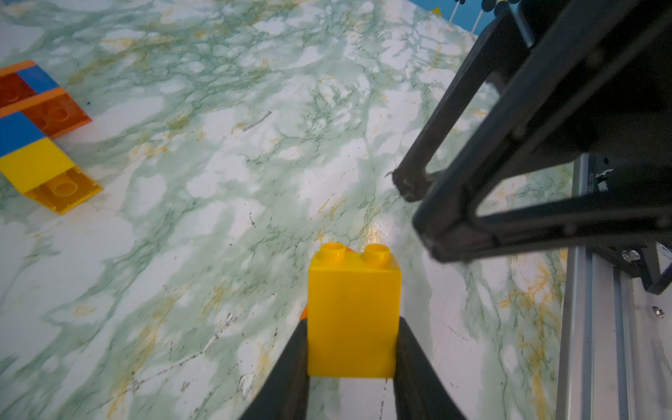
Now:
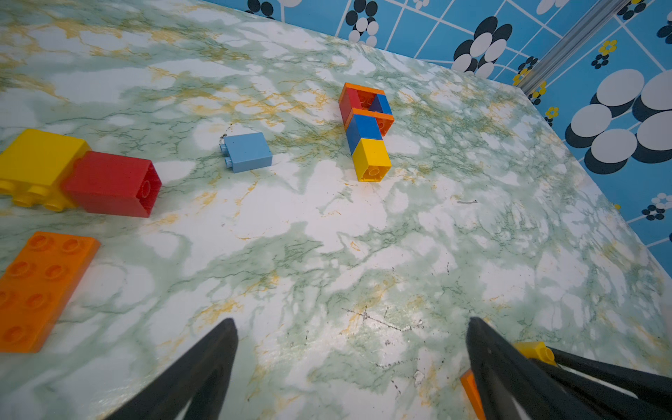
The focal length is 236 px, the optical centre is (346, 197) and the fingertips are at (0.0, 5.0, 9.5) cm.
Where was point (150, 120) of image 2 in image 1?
out of view
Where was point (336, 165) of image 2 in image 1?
[6, 221]
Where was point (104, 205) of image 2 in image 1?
out of view
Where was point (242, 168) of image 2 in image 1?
out of view
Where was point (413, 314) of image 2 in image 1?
[216, 316]
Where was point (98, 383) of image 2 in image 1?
out of view
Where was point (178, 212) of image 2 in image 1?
out of view
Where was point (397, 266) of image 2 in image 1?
[171, 278]
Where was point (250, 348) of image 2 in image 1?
out of view
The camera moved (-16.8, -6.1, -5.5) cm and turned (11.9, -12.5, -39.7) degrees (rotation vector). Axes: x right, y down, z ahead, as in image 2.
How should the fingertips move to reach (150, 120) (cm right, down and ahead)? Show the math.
In image 1: out of view, so can't triangulate
Depth ≈ 23.3 cm
Right of the camera ≈ -19.5 cm
Down from the camera ≈ -7.1 cm
Offset = (right, down, depth) − fingertips = (-19.5, -7.1, 23.3) − (0.0, 5.0, 9.5) = (-19.5, -12.1, 13.8) cm
Between the fingers? no
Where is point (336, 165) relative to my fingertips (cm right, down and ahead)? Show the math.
In image 1: (6, 221)
Lens distortion: small
Corrected for the turn = (6, 221) rotated by (-11.9, 12.5, 39.7) degrees = (166, 101)
Parallax in x = 166 − 336 = -170 px
Pixels from centre = 166 − 346 = -180 px
Depth = (focal length × move right − pixels from centre × move ahead) / parallax = (236 × (-16.8) − (-180) × (-5.5)) / (-170) = (-3964.8 − 990) / (-170) = -4954.8 / (-170) = 29.1 cm
Right of the camera ≈ -1.3 cm
Down from the camera ≈ -3.7 cm
Offset = (right, down, depth) − fingertips = (-1.3, -3.7, 29.1) − (0.0, 5.0, 9.5) = (-1.3, -8.7, 19.6) cm
Between the fingers? no
